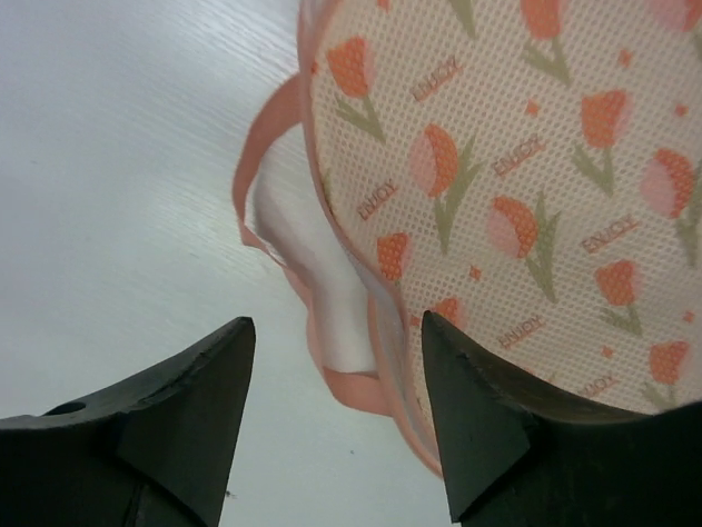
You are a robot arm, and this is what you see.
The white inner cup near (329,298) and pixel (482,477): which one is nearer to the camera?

pixel (482,477)

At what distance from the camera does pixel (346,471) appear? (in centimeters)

about 27.9 cm

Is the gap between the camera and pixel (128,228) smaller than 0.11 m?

nope

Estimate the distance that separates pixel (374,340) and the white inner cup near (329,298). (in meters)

about 0.034 m

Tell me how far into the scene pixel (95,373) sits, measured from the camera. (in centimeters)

about 27.0 cm

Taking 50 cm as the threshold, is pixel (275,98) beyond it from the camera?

nope

